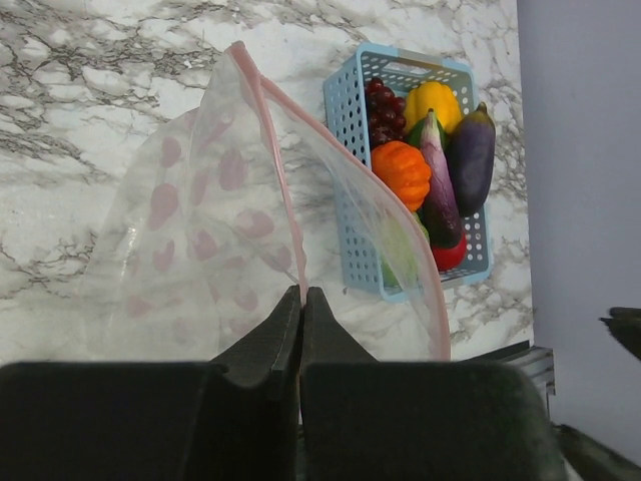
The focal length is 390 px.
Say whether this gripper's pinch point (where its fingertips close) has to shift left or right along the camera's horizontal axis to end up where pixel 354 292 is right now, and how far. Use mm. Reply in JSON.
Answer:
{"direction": "right", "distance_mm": 47}

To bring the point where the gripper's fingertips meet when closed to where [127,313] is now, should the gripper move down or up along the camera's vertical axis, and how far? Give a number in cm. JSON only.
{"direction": "down", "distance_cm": 4.6}

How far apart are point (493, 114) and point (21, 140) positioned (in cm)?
69.8

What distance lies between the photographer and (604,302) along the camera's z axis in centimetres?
69.5

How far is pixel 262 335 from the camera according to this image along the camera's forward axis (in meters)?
0.10

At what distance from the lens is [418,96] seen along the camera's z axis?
0.54m

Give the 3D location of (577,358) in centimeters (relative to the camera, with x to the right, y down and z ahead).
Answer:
(48.2, 21.4, 73.7)

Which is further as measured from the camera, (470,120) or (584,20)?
(584,20)

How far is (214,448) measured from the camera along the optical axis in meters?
0.04

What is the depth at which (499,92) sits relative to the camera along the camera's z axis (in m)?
0.72

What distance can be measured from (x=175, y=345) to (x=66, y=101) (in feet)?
0.82

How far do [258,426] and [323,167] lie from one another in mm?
469

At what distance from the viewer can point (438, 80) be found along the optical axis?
1.818 feet

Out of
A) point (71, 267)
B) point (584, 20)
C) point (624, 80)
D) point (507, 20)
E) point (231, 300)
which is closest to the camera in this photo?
point (71, 267)

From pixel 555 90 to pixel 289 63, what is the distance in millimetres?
552

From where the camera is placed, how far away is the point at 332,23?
51.8cm

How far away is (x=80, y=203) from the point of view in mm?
356

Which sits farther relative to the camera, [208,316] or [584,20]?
[584,20]

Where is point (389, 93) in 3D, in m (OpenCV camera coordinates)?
(0.082, -0.192, 0.494)

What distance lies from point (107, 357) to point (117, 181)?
6.53 inches

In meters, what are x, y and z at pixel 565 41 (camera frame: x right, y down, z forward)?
(0.449, -0.378, 0.720)

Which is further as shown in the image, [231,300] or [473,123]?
[473,123]

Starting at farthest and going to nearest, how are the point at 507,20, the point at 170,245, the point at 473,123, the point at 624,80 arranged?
1. the point at 507,20
2. the point at 624,80
3. the point at 473,123
4. the point at 170,245

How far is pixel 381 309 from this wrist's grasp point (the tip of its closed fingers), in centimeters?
41.7

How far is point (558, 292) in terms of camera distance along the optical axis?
0.76 meters

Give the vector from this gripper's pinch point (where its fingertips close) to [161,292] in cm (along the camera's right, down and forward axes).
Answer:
(-15.5, 2.8, 24.2)

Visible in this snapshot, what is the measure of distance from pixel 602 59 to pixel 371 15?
0.43m
